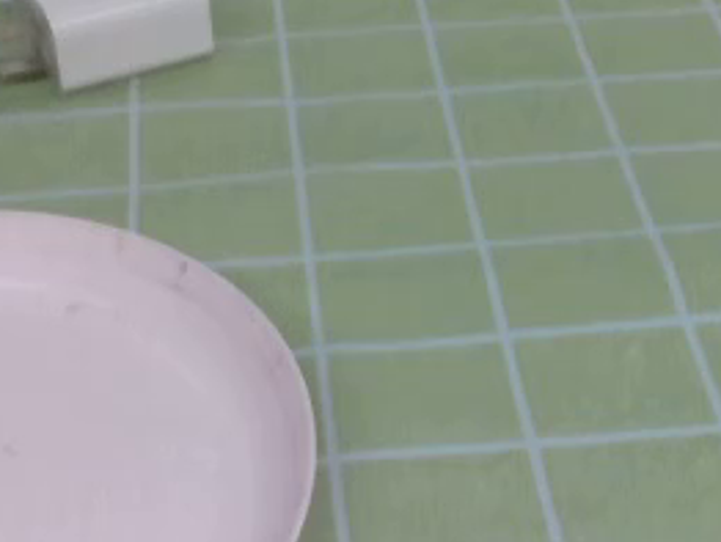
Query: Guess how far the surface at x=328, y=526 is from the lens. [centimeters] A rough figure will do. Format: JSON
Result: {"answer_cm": 38}
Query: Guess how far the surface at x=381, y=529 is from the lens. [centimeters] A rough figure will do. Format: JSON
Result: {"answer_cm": 38}
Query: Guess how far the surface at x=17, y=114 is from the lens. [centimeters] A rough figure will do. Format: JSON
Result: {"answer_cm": 52}
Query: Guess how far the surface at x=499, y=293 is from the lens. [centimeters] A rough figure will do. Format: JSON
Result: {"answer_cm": 45}
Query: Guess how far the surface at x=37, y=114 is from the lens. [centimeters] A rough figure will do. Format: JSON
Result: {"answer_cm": 52}
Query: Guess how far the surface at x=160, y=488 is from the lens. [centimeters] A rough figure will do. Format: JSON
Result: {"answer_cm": 39}
